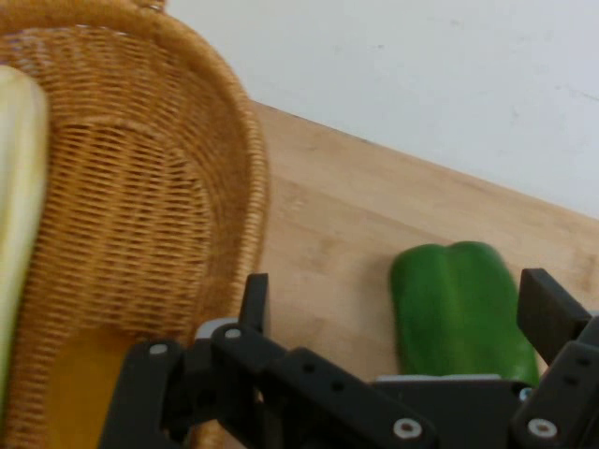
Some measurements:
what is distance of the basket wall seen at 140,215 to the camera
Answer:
roughly 13.7 in
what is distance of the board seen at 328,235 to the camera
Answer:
roughly 13.4 in
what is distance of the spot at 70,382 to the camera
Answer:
roughly 10.6 in
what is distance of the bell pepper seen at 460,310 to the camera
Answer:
roughly 10.4 in
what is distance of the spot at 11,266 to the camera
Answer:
roughly 12.5 in
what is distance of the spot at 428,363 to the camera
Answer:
roughly 10.1 in
